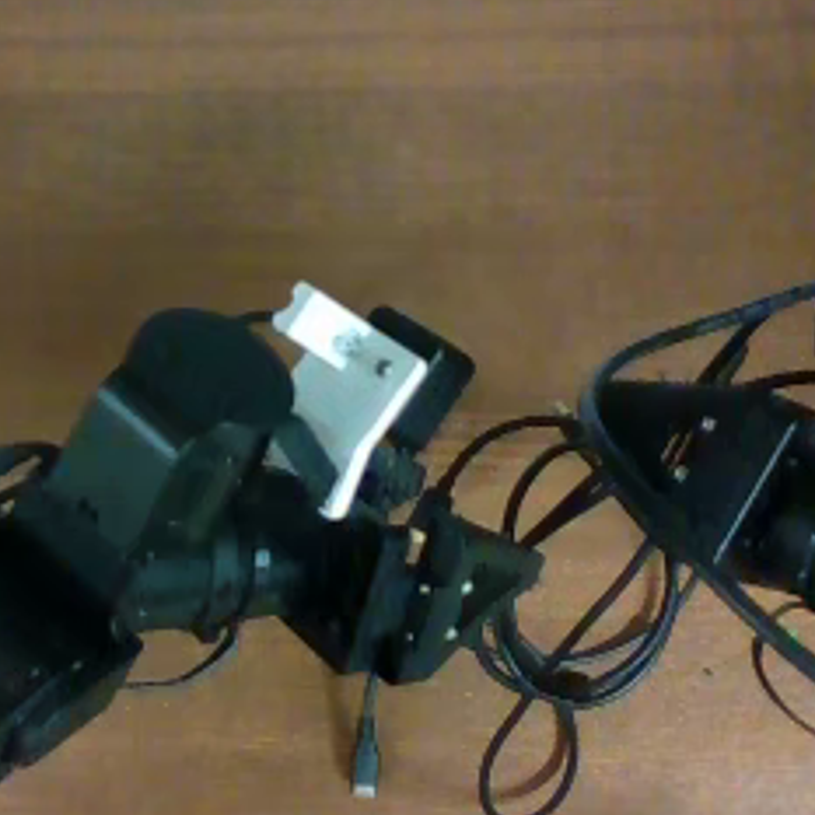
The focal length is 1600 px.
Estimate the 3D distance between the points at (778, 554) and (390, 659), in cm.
14.5
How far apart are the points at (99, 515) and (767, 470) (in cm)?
23.0
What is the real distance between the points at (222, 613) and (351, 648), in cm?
5.1
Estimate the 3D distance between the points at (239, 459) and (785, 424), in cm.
19.1
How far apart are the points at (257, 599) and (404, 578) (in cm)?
5.7
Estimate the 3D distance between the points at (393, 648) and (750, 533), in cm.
13.5
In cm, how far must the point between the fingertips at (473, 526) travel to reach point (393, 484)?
4.2
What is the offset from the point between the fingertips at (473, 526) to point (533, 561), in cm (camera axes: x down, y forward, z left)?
1.1, -3.7, -1.7
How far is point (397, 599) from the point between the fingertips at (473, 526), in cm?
8.9
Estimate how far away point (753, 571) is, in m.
0.578
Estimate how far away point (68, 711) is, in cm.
50.0
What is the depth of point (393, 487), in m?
0.697
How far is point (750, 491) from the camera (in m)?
0.549
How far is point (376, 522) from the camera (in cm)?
57.8
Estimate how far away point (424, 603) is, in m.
0.588
